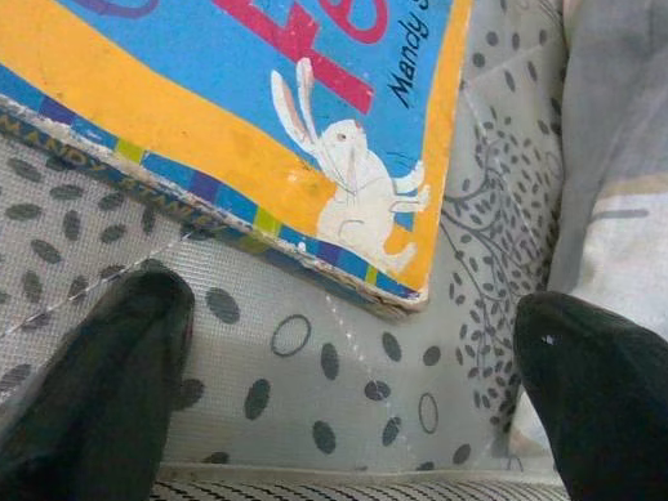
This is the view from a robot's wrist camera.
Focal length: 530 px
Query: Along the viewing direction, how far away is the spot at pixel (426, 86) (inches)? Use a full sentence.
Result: The spot at pixel (426, 86) sits 6.1 in from the camera.
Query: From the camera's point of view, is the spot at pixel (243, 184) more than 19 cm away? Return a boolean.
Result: false
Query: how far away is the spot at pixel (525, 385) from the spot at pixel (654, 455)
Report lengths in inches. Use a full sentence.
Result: The estimated distance from the spot at pixel (525, 385) to the spot at pixel (654, 455) is 1.4 in.
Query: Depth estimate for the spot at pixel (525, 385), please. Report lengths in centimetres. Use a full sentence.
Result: The distance between the lens and the spot at pixel (525, 385) is 10.0 cm.
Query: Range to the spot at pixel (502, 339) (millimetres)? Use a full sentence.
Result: Looking through the camera, the spot at pixel (502, 339) is about 166 mm away.
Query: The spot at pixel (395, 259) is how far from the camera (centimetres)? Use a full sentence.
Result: The distance from the camera to the spot at pixel (395, 259) is 13.6 cm.
